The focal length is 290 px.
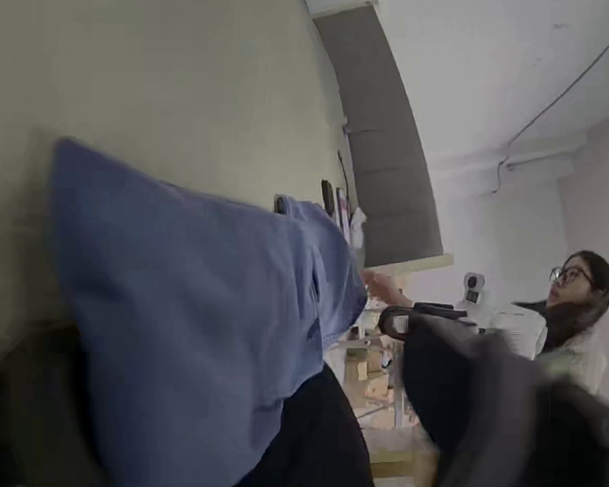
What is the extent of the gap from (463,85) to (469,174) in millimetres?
1575

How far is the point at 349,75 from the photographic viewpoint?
100.5cm

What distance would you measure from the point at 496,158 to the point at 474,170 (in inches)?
14.37

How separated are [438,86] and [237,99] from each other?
232.3 centimetres

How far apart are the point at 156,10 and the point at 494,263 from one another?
389.1 cm

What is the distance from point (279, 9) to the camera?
39.3cm

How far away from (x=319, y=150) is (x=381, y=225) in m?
0.489

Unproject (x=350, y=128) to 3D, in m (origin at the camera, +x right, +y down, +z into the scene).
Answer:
(0.174, -0.414, 1.001)

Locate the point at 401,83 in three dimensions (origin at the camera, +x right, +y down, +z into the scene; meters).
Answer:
(0.392, -0.595, 0.971)

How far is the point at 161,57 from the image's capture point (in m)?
0.110

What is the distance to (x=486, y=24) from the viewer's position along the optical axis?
1.182 meters

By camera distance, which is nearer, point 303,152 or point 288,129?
point 288,129

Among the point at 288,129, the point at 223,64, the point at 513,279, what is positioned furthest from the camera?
the point at 513,279

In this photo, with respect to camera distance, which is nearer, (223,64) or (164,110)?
(164,110)

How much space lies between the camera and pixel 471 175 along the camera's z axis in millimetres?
3223

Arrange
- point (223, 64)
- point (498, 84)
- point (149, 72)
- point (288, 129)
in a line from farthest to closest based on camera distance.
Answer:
point (498, 84)
point (288, 129)
point (223, 64)
point (149, 72)

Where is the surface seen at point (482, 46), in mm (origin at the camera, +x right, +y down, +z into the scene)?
(1236, -1216, 1403)

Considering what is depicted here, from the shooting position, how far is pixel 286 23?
429 millimetres

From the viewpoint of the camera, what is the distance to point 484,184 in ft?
10.460

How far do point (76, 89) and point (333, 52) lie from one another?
121.6 centimetres

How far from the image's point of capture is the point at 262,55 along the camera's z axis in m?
0.270

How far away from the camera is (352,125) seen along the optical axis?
3.285 ft

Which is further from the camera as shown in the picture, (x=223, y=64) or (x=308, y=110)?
(x=308, y=110)
